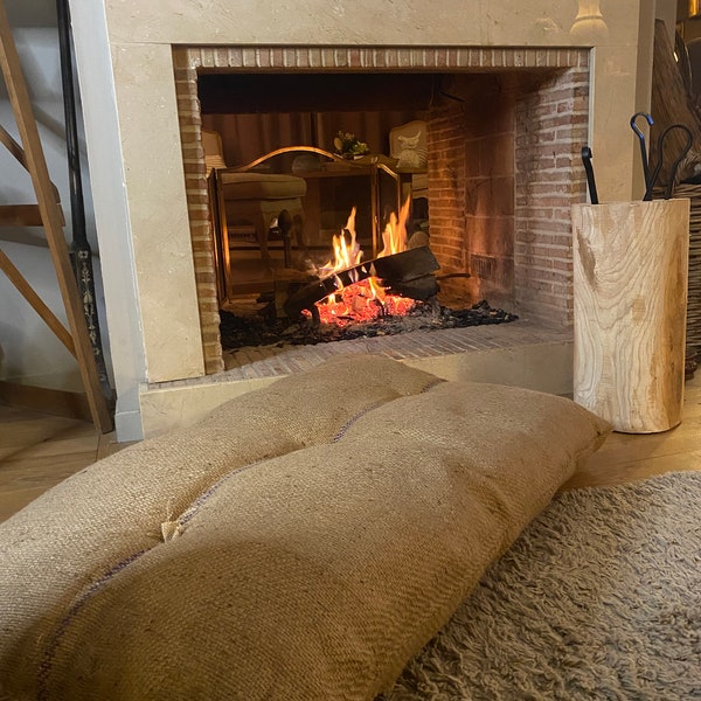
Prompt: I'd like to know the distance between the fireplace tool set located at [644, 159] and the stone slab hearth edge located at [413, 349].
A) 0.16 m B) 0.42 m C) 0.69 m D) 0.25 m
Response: C) 0.69 m

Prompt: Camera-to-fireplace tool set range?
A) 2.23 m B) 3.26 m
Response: A) 2.23 m

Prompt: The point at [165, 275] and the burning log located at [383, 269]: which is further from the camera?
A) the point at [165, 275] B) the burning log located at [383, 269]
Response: B) the burning log located at [383, 269]

